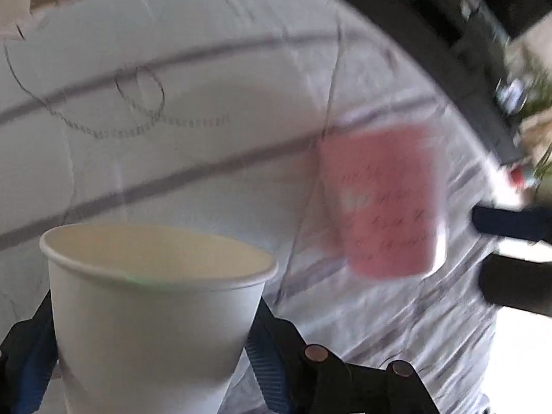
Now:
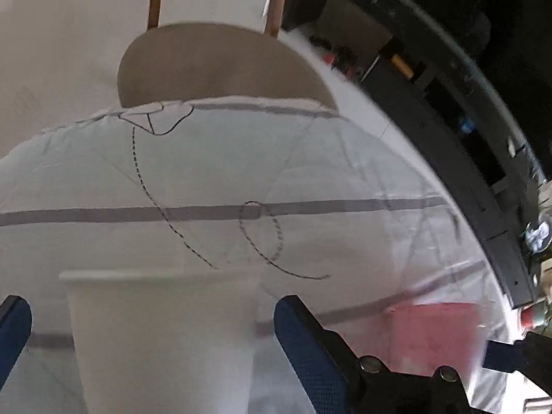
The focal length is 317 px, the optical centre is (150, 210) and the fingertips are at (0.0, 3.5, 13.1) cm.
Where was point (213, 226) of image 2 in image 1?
[91, 98]
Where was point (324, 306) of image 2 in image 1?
[229, 149]
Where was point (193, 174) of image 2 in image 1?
[64, 60]
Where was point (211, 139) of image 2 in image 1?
[79, 25]
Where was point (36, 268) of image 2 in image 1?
out of view
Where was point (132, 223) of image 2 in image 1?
[15, 120]
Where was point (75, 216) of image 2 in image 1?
out of view
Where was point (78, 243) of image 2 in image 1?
out of view
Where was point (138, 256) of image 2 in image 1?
[26, 145]
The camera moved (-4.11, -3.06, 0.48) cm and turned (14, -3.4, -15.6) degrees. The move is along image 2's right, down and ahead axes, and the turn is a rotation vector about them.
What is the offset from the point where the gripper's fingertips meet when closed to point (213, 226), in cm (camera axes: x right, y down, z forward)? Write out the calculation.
Match in image 1: (91, 98)
Lens distortion: small
Corrected for the turn = (91, 98) rotated by (-14, 3.4, 15.6) degrees = (133, 171)
Shift in x = 133 - 213 = -80 px
Pixels from centre = 133 - 150 = -17 px
Depth = (focal length · move right - pixels from centre · move ahead) / shift = (317 · (-4.11) - (-17) · 0.48) / (-80) = (-1302.87 - (-8.16)) / (-80) = -1294.71 / (-80) = 16.2 cm
Right of the camera = (x - centre x) · depth / focal length = (213 - 150) · 16.2 / 317 = 3.2 cm
Down from the camera = (y - centre y) · depth / focal length = (226 - 210) · 16.2 / 317 = 0.8 cm
From the fingertips = (right, down, depth) - fingertips = (3.2, 0.8, 16.2) - (0.0, 3.5, 13.1) = (3.2, -2.7, 3.1) cm
Between the fingers? no
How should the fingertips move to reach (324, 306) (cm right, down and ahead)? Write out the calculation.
Match in image 1: (229, 149)
Lens distortion: too large to triangulate
Depth ≈ 14.2 cm
Right of the camera ≈ 9.1 cm
Down from the camera ≈ 5.0 cm
From the fingertips = (right, down, depth) - fingertips = (9.1, 5.0, 14.2) - (0.0, 3.5, 13.1) = (9.1, 1.5, 1.1) cm
Between the fingers? no
